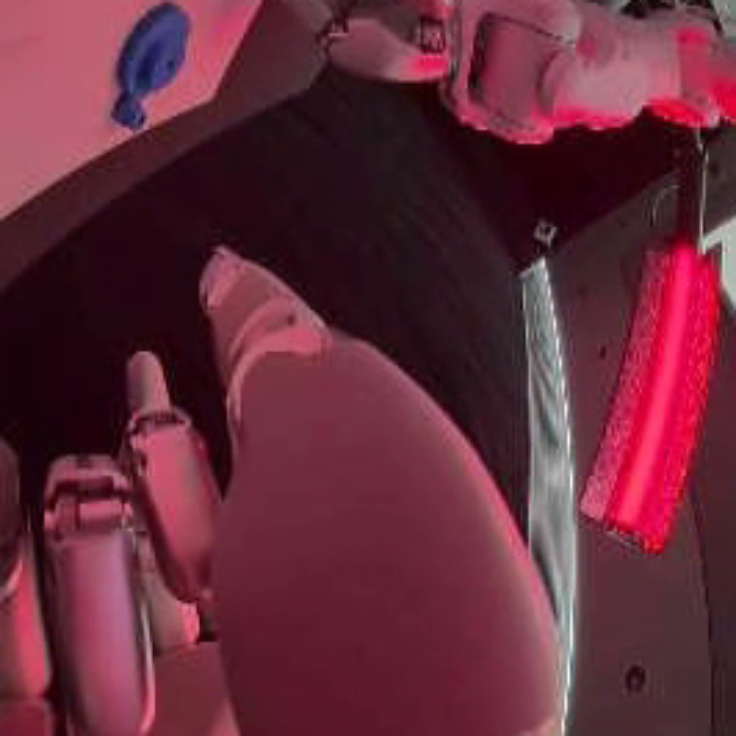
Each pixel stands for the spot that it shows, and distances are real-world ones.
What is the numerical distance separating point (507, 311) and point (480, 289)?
0.31 metres

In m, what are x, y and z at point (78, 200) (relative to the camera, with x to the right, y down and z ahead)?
(-0.242, -0.129, 0.249)

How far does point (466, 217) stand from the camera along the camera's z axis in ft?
6.68

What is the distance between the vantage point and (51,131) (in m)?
0.16

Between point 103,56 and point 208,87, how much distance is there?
0.19 m

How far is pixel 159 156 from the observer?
0.35 metres

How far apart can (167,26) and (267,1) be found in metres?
0.17

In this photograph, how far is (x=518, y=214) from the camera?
2441mm

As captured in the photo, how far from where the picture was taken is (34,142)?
14.8cm

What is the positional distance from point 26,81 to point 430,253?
4.944 ft

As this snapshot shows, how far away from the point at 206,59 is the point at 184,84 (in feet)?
0.09

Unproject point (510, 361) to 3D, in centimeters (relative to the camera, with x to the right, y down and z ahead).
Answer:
(71.3, -3.7, 184.4)

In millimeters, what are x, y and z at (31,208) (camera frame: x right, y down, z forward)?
(-238, -107, 191)

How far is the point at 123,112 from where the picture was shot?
0.21 meters

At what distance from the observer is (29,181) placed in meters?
0.16

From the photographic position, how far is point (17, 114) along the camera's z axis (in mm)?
122

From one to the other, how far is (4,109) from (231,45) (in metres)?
0.25

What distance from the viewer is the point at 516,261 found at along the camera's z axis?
2545 millimetres
